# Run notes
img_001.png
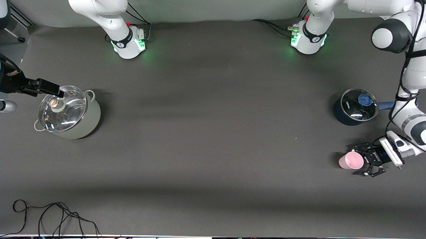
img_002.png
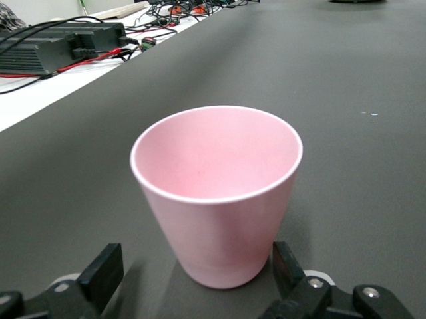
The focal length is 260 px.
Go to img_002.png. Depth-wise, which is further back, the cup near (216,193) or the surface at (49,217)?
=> the surface at (49,217)
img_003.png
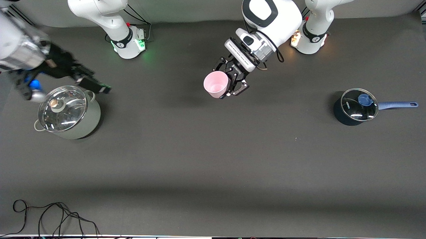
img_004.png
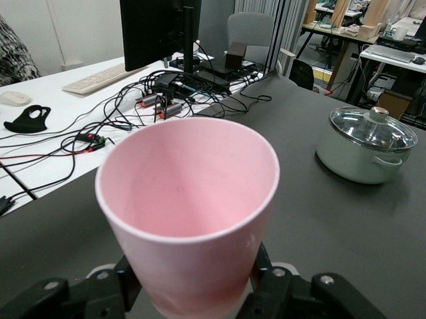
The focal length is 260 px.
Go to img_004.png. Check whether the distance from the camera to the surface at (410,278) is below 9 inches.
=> no
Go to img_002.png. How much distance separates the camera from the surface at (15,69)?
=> 19.9 inches
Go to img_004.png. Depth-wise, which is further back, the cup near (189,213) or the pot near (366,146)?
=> the pot
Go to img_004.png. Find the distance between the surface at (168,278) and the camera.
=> 3.6 inches
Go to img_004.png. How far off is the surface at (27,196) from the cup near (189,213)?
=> 25.6 inches
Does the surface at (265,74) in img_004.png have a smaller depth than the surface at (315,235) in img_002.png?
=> no
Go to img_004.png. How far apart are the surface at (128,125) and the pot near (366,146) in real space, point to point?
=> 29.0 inches
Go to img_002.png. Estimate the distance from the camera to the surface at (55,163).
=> 10.1 inches
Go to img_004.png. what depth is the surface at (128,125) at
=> 35.3 inches
